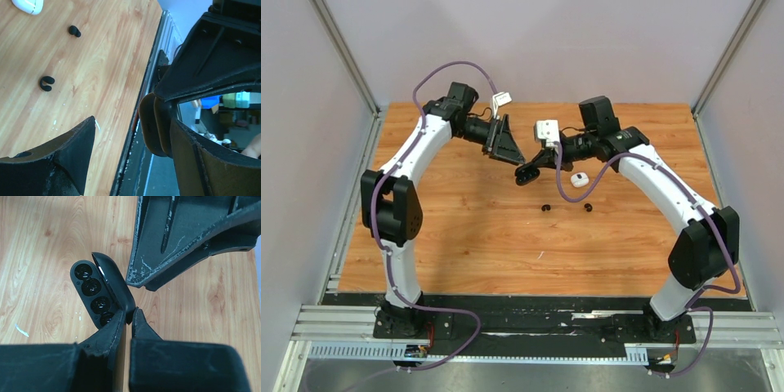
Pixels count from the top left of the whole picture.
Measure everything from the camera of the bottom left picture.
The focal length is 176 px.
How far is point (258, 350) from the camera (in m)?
0.469
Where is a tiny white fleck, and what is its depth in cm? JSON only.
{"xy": [21, 331], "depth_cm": 32.4}
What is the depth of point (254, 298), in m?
0.506
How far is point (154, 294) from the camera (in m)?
0.419
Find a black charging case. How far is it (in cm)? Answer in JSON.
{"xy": [93, 292], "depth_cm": 14.4}
